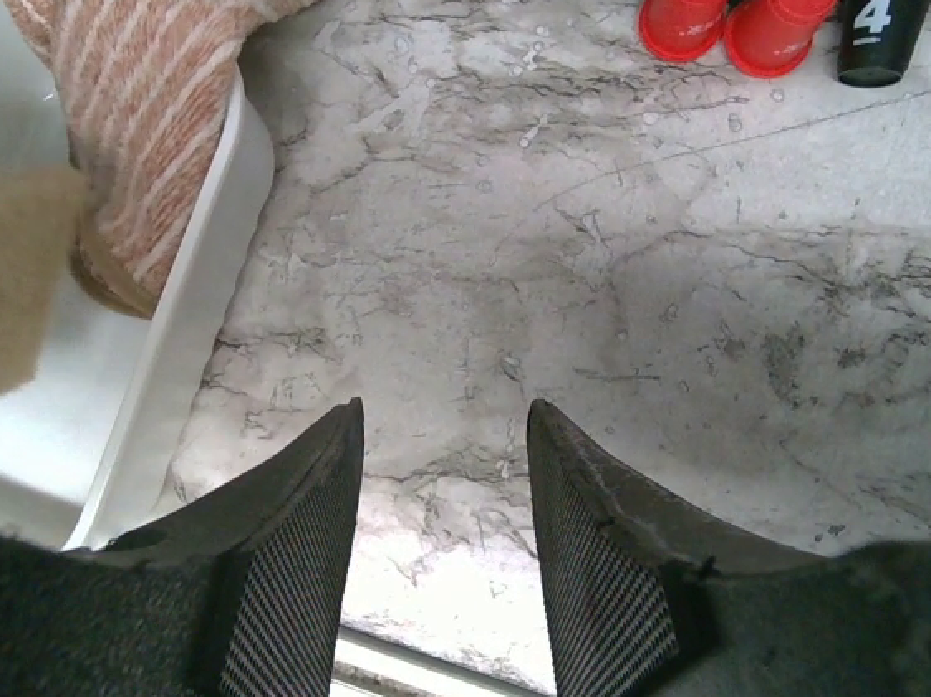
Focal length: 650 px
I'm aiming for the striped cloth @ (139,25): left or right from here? Left.
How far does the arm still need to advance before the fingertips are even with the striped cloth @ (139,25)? 0.169 m.
